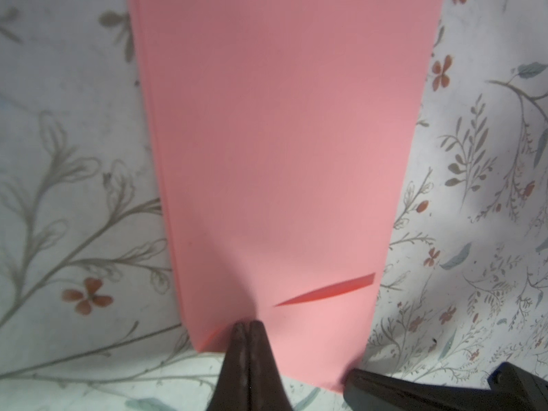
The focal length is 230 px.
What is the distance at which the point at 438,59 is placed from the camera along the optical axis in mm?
96

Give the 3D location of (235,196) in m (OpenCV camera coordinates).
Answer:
(-0.013, -0.003, 0.074)

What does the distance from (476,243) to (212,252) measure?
0.174 metres

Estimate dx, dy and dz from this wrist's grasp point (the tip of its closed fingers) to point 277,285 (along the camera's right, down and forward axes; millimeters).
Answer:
(12, -19, 1)

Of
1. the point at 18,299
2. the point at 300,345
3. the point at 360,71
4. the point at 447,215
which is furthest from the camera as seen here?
the point at 447,215

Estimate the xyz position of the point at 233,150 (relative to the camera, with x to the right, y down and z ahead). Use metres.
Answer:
(-0.013, -0.016, 0.069)

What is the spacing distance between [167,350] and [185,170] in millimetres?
65

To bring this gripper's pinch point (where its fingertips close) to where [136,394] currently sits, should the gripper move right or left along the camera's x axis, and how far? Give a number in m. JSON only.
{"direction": "left", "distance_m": 0.041}

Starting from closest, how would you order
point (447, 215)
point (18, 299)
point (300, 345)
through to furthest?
point (18, 299), point (300, 345), point (447, 215)

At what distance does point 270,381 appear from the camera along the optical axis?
64mm

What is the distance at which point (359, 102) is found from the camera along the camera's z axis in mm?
85

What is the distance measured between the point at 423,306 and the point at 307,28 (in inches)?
6.59

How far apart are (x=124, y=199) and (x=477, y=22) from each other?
0.470 ft

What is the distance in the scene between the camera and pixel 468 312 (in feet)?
0.650

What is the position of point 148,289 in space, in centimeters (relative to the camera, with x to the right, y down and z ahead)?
(-4.1, 2.6, 7.2)

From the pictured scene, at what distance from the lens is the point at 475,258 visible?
6.73 inches

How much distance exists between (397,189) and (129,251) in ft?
0.362

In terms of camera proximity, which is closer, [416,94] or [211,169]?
[211,169]

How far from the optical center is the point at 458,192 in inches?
5.27

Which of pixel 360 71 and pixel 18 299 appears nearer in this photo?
pixel 18 299

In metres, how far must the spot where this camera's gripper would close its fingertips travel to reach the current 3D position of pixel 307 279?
0.033

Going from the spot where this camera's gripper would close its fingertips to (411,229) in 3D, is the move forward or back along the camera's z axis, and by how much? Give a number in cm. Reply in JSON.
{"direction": "forward", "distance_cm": 3.3}

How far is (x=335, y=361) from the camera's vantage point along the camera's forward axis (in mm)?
133

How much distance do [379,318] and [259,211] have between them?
109 mm

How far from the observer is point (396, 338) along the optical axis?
6.28 inches

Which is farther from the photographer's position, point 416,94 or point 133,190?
point 416,94

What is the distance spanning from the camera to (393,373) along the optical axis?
176 millimetres
